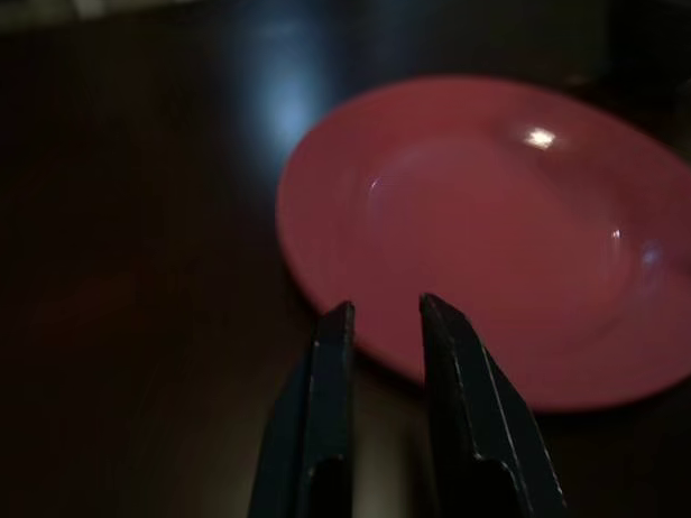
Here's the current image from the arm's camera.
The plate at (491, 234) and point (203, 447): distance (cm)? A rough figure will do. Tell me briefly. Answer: 15 cm or so.
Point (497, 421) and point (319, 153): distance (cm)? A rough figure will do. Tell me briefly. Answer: 18 cm or so.
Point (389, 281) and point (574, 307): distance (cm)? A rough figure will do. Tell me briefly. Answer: 8 cm or so.
